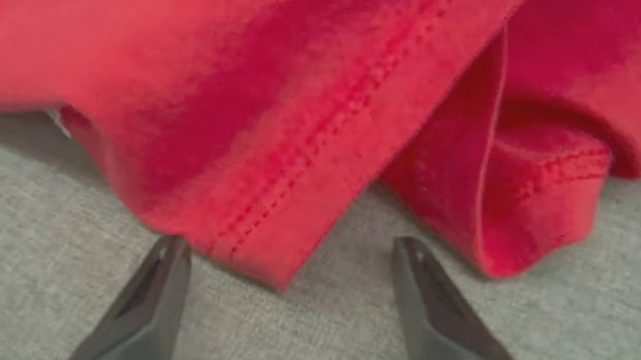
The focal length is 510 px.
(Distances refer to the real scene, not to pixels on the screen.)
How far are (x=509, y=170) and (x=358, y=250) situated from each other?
34mm

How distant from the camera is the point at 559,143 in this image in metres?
0.105

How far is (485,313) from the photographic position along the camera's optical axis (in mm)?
103

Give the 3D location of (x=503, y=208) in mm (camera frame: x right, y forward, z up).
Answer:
(36, 106, -6)

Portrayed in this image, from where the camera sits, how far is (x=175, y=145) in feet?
0.319

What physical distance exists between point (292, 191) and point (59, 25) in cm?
6.3

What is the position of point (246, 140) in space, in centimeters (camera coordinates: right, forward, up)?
(-1.4, 9.7, 0.7)

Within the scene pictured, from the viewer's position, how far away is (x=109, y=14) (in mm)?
99

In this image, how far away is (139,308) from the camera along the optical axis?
3.23 inches

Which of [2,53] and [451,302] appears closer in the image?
[451,302]

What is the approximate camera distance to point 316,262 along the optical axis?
109 mm

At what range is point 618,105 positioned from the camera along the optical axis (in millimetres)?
105

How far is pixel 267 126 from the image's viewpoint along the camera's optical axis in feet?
0.313

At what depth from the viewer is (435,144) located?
0.100 m

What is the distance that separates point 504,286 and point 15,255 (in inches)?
4.23

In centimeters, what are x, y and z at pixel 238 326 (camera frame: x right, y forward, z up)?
(-1.7, 10.1, -3.0)

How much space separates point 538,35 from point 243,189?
0.216 feet

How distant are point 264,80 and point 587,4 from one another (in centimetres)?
6.6

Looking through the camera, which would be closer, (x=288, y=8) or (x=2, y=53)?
(x=288, y=8)

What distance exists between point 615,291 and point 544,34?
0.053 metres
